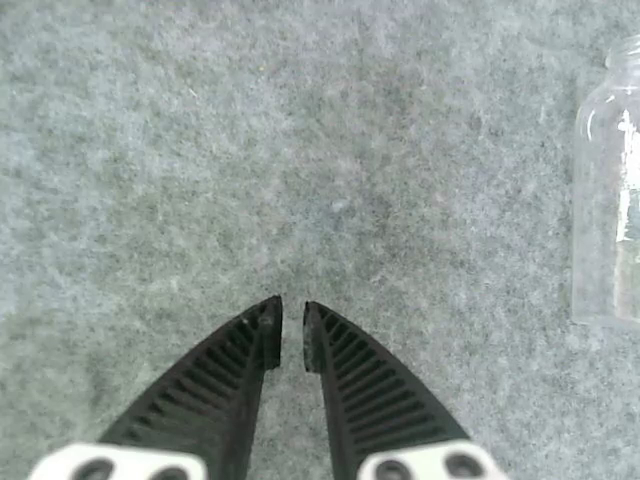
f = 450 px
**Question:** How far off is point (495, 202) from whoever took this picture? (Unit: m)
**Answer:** It's about 0.17 m away.

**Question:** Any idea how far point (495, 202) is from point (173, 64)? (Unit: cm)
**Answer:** They're about 12 cm apart.

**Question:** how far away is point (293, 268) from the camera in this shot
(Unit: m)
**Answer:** Point (293, 268) sits about 0.15 m away.

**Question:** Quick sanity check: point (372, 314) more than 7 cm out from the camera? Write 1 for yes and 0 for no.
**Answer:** 1

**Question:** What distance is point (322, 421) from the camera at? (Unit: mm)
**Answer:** About 143 mm.

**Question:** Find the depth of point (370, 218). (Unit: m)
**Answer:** The depth is 0.16 m.

